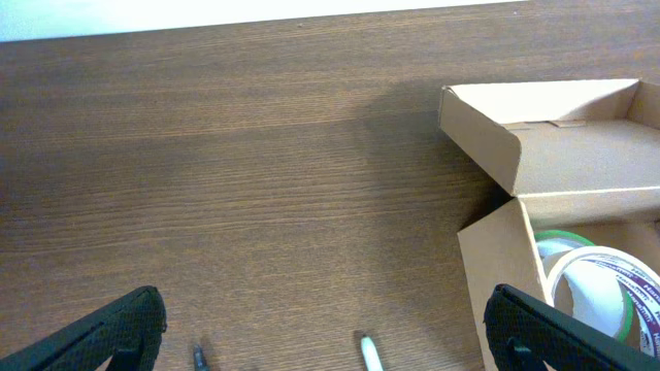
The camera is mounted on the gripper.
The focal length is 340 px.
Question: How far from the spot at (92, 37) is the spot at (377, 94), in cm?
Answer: Roughly 33.8 centimeters

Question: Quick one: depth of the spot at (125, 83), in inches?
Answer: Roughly 14.3 inches

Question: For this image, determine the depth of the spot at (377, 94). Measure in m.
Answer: Roughly 0.363 meters

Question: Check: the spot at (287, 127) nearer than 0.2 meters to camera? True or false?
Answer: False

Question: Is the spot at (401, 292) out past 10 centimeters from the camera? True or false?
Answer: True

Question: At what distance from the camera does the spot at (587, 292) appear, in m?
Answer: Roughly 0.270 meters

